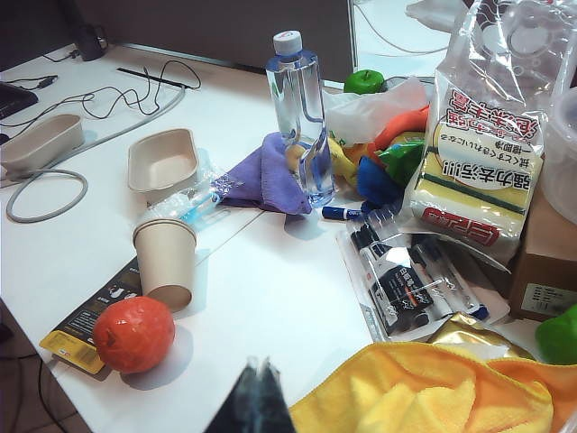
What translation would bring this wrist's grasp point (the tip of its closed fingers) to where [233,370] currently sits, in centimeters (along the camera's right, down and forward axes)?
(-5.3, 12.1, 32.4)

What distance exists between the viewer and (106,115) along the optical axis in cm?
100.2

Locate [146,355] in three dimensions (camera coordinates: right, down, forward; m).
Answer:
(-0.141, 0.135, 0.396)

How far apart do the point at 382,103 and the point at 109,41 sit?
4.165 ft

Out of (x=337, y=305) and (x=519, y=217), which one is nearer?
(x=519, y=217)

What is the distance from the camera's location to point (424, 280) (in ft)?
1.410

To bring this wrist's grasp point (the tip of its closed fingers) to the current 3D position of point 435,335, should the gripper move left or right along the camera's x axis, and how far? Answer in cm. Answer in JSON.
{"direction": "right", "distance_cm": 13.3}

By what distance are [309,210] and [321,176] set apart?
54 mm

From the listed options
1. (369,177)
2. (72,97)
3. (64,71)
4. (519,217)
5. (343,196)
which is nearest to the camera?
(519,217)

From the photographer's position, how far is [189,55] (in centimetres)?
119.7

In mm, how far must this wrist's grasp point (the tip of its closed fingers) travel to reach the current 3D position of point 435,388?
231

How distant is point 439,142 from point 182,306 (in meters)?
0.340

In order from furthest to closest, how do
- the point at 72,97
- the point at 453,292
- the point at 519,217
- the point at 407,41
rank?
the point at 72,97 → the point at 407,41 → the point at 453,292 → the point at 519,217

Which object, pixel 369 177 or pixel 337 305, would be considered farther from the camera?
pixel 369 177

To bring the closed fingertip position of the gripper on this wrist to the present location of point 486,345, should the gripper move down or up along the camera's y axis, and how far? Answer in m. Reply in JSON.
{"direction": "down", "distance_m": 0.069}

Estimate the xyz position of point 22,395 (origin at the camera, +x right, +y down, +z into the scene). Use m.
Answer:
(-0.903, 0.599, 1.359)

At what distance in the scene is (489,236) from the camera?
0.388 meters

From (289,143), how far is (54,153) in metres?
0.578

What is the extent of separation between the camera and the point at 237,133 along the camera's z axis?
2.667 ft

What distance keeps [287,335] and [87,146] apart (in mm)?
679

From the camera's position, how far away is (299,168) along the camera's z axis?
0.550m

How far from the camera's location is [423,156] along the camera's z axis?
16.47 inches

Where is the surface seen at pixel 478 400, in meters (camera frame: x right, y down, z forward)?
(0.121, 0.121, 0.270)

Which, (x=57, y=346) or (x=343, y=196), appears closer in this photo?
(x=57, y=346)

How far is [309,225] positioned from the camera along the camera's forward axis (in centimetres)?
56.9

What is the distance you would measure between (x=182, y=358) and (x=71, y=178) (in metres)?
0.519

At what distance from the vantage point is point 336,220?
56.7 cm
